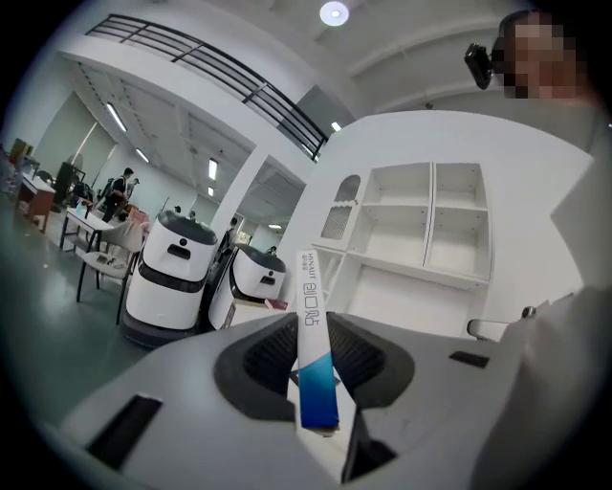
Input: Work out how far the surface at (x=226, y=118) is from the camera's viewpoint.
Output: It's 1.34 meters away.
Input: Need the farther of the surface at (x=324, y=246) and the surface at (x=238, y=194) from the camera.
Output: The farther one is the surface at (x=238, y=194).
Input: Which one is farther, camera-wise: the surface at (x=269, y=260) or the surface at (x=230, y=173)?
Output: My answer is the surface at (x=230, y=173).
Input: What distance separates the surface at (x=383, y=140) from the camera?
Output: 1.34 meters.
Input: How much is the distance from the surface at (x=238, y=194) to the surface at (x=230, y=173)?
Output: Around 1.93 meters.
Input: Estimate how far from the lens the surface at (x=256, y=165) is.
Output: Close to 1.72 meters.
